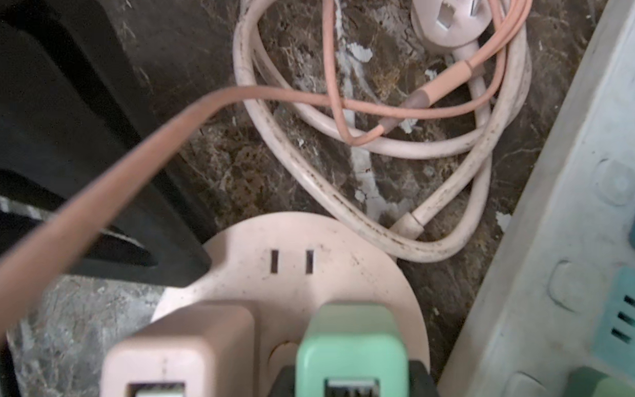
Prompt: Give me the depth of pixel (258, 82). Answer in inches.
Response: 6.1 inches.

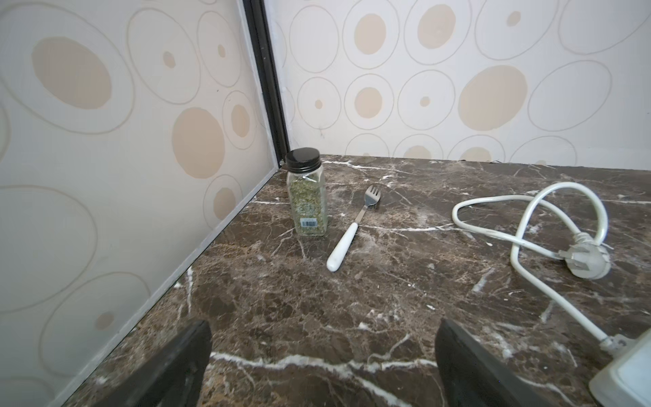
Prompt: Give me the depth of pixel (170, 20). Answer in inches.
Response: 12.0 inches.

